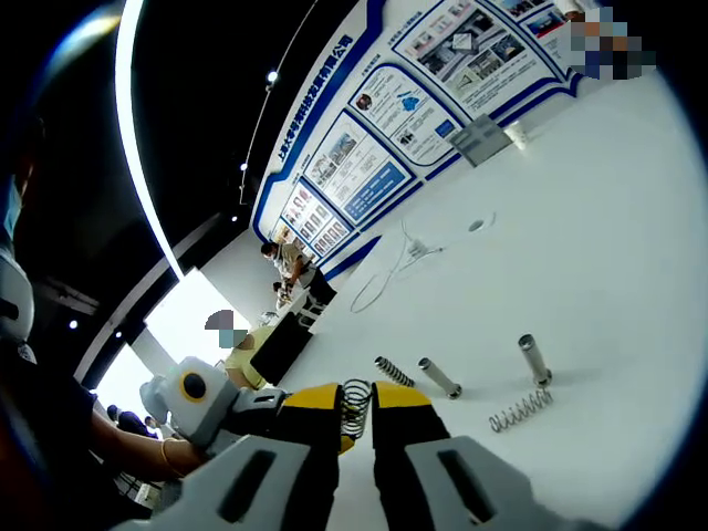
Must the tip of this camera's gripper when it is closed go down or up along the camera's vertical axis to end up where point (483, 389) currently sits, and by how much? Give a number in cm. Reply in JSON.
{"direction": "down", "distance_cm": 4.5}

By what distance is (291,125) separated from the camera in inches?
95.43

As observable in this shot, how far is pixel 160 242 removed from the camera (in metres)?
2.219

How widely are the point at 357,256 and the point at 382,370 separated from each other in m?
3.410

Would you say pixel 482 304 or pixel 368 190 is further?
pixel 368 190

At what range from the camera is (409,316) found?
15.41 inches

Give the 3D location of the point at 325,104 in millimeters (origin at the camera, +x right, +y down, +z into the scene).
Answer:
(-355, -1845, 2036)

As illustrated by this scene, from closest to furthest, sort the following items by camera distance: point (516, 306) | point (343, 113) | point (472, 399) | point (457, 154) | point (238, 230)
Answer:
point (472, 399) < point (516, 306) < point (457, 154) < point (343, 113) < point (238, 230)

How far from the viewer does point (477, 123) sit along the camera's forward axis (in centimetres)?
137.0

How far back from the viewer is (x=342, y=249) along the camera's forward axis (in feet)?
12.149

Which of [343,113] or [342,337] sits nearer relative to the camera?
[342,337]

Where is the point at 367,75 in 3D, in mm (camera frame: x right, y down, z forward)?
(90, -1876, 1615)

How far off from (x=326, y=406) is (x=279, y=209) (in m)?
4.100

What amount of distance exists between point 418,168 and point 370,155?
55.4 cm

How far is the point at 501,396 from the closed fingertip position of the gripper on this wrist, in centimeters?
12.9

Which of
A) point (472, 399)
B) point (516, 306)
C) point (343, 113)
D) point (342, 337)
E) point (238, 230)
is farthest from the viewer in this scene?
point (238, 230)

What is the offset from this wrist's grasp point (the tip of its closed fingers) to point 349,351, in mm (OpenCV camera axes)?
(-24, 101, 342)

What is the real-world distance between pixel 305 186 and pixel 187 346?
3.650 meters

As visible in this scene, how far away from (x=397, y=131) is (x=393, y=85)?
1.575 feet

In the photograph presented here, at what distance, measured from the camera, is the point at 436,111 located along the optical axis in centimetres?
161.6

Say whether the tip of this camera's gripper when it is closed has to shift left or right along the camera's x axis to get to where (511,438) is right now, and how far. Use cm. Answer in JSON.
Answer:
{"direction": "right", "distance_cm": 11.0}

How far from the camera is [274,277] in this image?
4.820 meters

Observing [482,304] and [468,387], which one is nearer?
[468,387]

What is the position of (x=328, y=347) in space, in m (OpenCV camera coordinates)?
(-0.078, 0.191, 0.574)

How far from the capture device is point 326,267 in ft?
14.086

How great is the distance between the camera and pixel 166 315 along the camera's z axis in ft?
10.910

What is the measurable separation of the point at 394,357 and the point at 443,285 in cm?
14.9
